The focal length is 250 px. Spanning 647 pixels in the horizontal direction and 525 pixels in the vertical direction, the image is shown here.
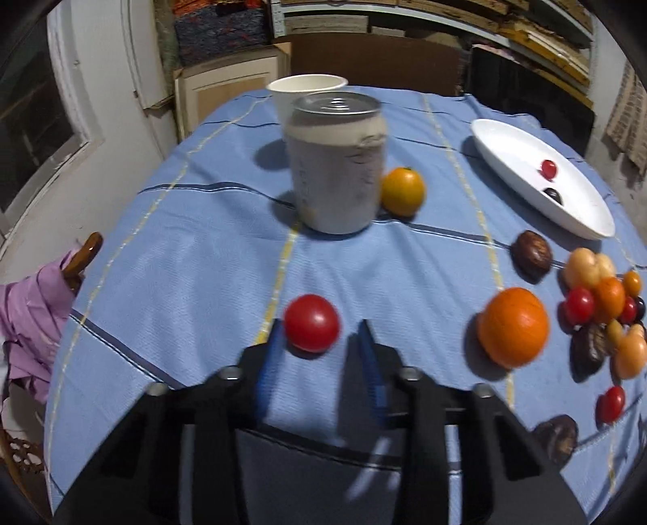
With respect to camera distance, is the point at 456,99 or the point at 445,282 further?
the point at 456,99

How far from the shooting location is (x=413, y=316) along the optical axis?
14.0 cm

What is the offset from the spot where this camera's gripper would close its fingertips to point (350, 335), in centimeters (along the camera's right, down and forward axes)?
(1.7, 0.4, 0.4)

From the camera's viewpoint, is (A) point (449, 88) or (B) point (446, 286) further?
(A) point (449, 88)

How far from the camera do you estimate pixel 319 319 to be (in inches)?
4.59

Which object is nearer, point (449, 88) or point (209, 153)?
point (209, 153)

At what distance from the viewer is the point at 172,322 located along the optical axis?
0.454ft

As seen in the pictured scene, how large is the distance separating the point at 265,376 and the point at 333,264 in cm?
9.6

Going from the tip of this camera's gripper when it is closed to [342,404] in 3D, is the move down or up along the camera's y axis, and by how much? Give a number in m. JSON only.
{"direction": "down", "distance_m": 0.035}

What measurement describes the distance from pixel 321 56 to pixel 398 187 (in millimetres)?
1159

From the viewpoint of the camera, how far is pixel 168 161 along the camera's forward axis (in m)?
0.259

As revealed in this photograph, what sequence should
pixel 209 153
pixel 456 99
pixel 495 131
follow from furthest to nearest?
1. pixel 456 99
2. pixel 495 131
3. pixel 209 153

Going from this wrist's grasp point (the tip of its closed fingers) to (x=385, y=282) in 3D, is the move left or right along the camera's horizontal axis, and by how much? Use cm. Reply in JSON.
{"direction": "right", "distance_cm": 4.2}

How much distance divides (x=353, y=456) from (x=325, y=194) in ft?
0.485

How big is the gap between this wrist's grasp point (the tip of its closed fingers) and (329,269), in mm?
45

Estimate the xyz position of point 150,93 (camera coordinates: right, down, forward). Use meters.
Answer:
(-0.884, -0.899, 0.829)

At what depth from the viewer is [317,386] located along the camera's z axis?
118 mm

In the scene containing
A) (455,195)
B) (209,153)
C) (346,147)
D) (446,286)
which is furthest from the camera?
(209,153)

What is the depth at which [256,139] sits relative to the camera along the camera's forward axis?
10.83 inches

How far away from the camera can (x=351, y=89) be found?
427mm

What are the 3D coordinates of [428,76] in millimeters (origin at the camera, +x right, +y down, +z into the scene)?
(527, -920, 858)

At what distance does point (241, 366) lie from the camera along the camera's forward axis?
85mm

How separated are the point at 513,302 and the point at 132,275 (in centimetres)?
25.9

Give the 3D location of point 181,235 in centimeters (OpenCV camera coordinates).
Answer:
(-11.5, -2.6, 18.4)

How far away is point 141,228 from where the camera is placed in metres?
0.190

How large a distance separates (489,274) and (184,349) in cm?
21.3
